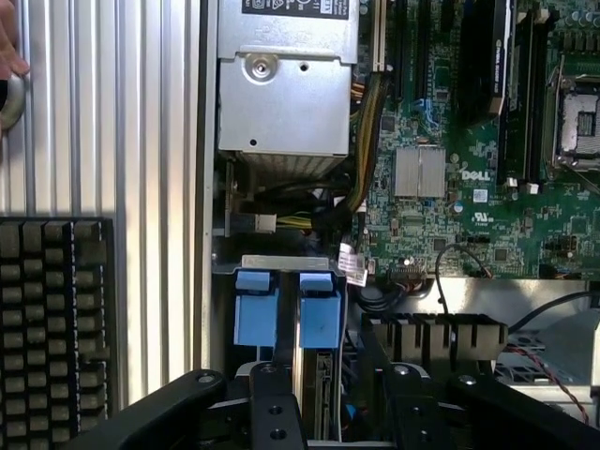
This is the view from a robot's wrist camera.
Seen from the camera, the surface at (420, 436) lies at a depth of 7.6 centimetres.
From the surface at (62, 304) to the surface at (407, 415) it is 31.5 centimetres.
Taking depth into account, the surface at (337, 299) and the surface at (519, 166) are 21.8 centimetres apart.
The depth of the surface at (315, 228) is 26.0 centimetres.
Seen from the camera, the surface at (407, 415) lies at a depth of 8.3 centimetres.
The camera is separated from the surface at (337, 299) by 19.2 centimetres.
